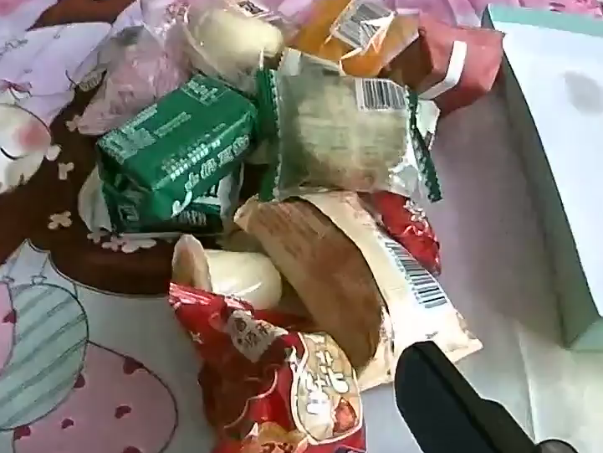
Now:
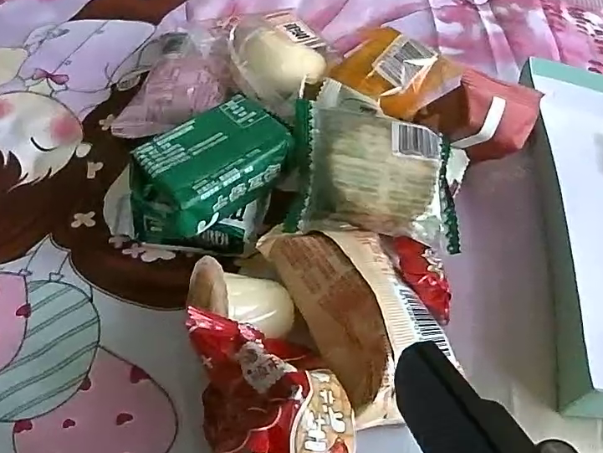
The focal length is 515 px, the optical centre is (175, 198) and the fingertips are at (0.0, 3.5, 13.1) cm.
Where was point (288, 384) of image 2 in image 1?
[281, 348]
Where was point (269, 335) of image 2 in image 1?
[258, 306]
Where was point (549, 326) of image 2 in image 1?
[544, 262]
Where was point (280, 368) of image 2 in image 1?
[271, 332]
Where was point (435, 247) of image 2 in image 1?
[415, 197]
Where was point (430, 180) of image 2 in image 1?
[401, 131]
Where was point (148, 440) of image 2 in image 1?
[149, 431]
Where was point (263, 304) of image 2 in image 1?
[248, 276]
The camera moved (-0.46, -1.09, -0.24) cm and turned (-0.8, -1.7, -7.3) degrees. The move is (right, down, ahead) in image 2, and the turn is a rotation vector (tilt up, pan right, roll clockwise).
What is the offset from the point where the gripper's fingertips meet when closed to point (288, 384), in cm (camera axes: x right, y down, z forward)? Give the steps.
Same point in image 1: (281, 348)
Lens distortion: too large to triangulate
Estimated depth ≈ 14.7 cm
Right of the camera ≈ 3.5 cm
Down from the camera ≈ 5.7 cm
From the fingertips = (right, down, depth) - fingertips = (3.5, 5.7, 14.7) - (0.0, 3.5, 13.1) = (3.5, 2.2, 1.6) cm
Between the fingers? no
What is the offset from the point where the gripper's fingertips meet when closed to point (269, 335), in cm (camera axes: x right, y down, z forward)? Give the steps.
Same point in image 1: (258, 306)
Lens distortion: too large to triangulate
Estimated depth ≈ 19.6 cm
Right of the camera ≈ 3.7 cm
Down from the camera ≈ 5.4 cm
From the fingertips = (right, down, depth) - fingertips = (3.7, 5.4, 19.6) - (0.0, 3.5, 13.1) = (3.7, 1.9, 6.5) cm
Between the fingers? no
